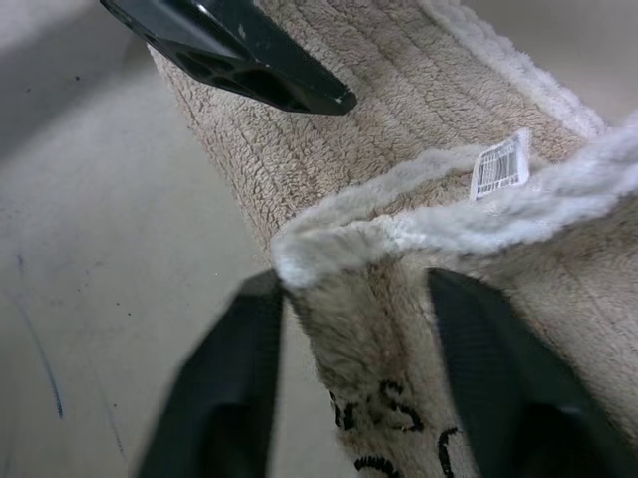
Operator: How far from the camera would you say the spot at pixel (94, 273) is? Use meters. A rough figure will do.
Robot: 0.16 meters
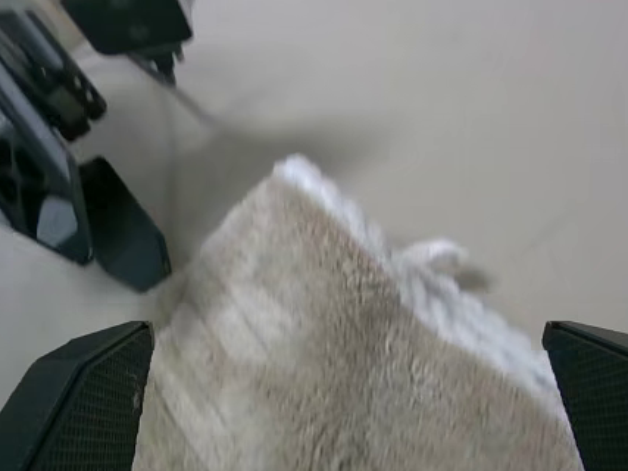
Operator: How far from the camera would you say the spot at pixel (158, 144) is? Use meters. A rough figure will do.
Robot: 0.28 meters
